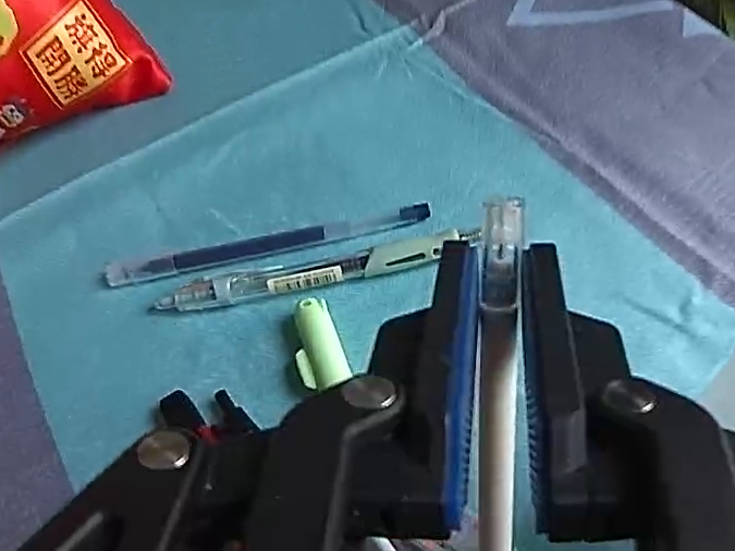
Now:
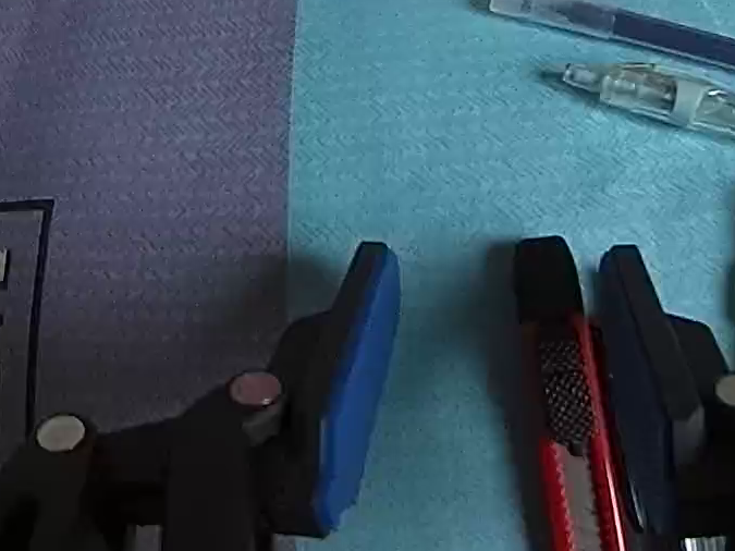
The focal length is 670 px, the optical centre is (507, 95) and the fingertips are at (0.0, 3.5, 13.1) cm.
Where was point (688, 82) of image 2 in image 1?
[221, 279]
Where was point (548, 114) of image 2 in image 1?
[159, 331]
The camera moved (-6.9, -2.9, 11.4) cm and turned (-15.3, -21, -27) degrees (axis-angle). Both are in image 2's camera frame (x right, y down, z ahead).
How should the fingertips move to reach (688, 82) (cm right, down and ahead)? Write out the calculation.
In image 1: (221, 279)
Lens distortion: too large to triangulate
Depth ~ 15.6 cm
Right of the camera = (x - centre x) * depth / focal length = (688 - 507) * 15.6 / 670 = 4.2 cm
Down from the camera = (y - centre y) * depth / focal length = (82 - 95) * 15.6 / 670 = -0.3 cm
From the fingertips = (right, down, depth) - fingertips = (4.2, -0.3, 15.6) - (0.0, 3.5, 13.1) = (4.2, -3.8, 2.5) cm
Between the fingers? no
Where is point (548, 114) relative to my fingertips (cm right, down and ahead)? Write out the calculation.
In image 1: (159, 331)
Lens distortion: too large to triangulate
Depth ~ 15.9 cm
Right of the camera = (x - centre x) * depth / focal length = (548 - 507) * 15.9 / 670 = 1.0 cm
Down from the camera = (y - centre y) * depth / focal length = (114 - 95) * 15.9 / 670 = 0.5 cm
From the fingertips = (right, down, depth) - fingertips = (1.0, 0.5, 15.9) - (0.0, 3.5, 13.1) = (1.0, -3.0, 2.8) cm
Between the fingers? no
